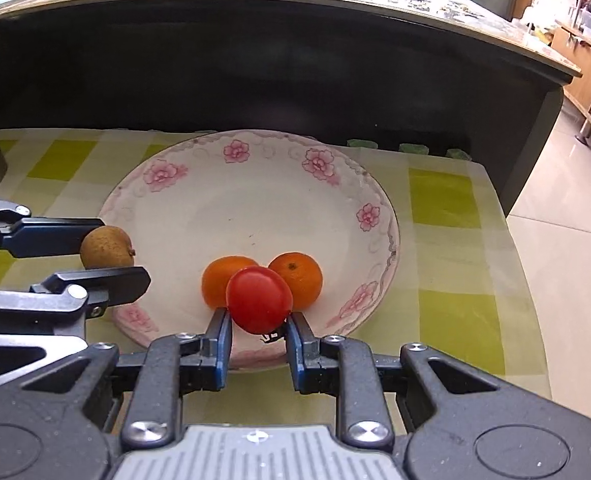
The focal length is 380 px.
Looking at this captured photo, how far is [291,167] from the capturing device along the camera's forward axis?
273 millimetres

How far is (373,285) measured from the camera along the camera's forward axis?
197 millimetres

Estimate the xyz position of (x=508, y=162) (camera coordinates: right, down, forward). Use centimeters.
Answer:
(21.0, -7.3, 32.3)

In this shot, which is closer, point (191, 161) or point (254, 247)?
point (254, 247)

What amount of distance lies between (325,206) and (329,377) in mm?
169

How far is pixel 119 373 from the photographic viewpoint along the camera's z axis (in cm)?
8.1

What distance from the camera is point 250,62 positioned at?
0.274m

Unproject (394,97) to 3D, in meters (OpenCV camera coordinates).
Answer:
(0.083, -0.116, 0.289)

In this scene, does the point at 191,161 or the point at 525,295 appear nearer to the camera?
the point at 525,295

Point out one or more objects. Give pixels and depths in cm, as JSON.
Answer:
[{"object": "glossy red cherry tomato", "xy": [259, 299], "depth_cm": 13.6}]

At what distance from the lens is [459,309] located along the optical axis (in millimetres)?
219

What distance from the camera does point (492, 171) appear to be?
0.332 metres

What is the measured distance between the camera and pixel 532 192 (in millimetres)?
862

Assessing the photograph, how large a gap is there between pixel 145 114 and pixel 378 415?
0.329m

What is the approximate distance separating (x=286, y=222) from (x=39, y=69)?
28.2cm

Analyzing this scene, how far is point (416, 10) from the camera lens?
231mm

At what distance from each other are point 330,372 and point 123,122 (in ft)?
1.050
